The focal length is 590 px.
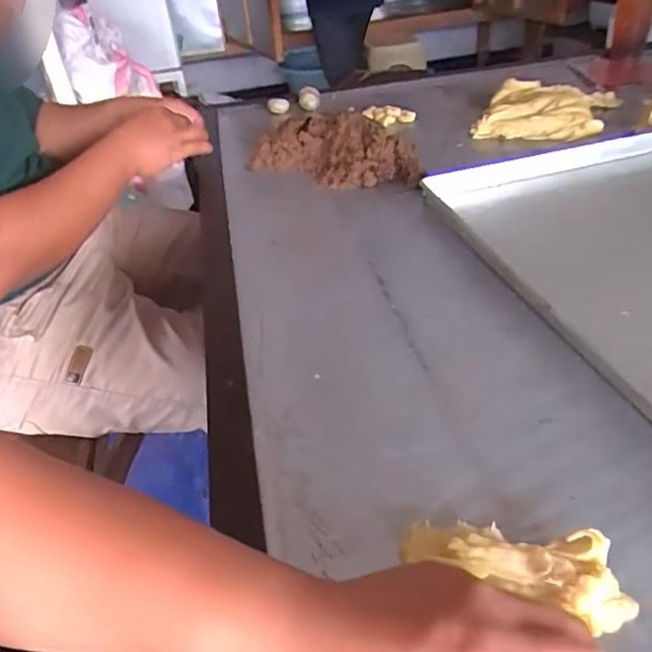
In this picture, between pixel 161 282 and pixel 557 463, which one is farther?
pixel 161 282

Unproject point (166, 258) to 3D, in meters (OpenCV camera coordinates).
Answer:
(-0.278, -0.117, 1.033)

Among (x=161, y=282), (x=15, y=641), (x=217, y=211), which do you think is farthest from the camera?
(x=161, y=282)

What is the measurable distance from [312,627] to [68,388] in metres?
0.628

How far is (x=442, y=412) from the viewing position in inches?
18.24

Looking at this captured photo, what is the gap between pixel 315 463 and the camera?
1.422ft

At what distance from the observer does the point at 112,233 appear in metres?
1.011

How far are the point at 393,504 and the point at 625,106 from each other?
89.3 centimetres

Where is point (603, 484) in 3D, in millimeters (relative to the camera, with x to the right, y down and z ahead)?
(190, 109, 397)

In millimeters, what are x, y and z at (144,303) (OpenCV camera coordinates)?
(-276, -34, 901)

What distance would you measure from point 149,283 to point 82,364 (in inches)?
9.85

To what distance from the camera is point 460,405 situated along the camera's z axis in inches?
18.33

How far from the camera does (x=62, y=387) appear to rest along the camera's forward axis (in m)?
0.786

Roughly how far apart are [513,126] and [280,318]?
566mm

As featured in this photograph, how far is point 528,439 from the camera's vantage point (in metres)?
0.430

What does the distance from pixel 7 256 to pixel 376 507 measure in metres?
0.522

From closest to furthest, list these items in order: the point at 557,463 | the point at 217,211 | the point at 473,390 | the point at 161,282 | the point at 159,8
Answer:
the point at 557,463
the point at 473,390
the point at 217,211
the point at 161,282
the point at 159,8

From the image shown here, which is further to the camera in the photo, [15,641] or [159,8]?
[159,8]

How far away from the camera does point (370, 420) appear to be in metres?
0.468

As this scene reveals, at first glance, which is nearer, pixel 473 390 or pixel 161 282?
pixel 473 390

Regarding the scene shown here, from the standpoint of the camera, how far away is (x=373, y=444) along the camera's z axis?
17.55 inches

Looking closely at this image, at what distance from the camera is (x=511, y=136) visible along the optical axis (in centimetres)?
94.4

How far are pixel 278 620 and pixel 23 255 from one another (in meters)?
0.574
